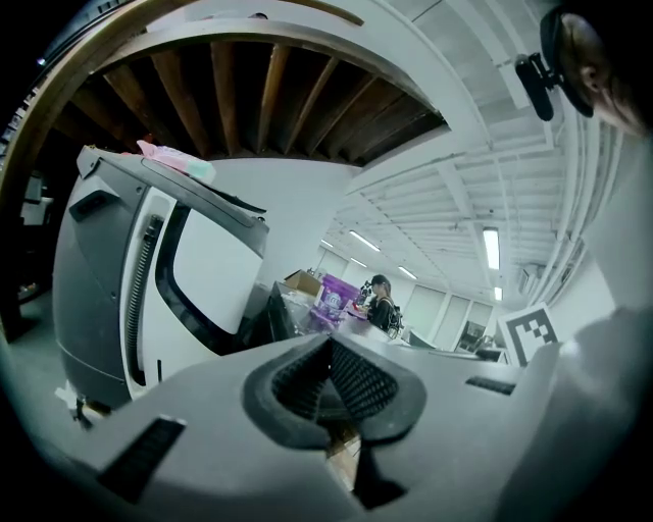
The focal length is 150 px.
> How much more remote from the camera is pixel (337, 222) than pixel (382, 203)?
1.73 metres
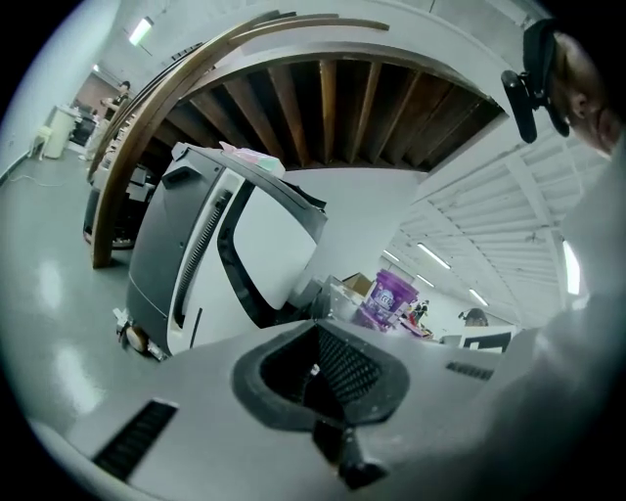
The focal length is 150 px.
> How much more remote from the camera is pixel (367, 242) than pixel (224, 272)?
1.25 metres
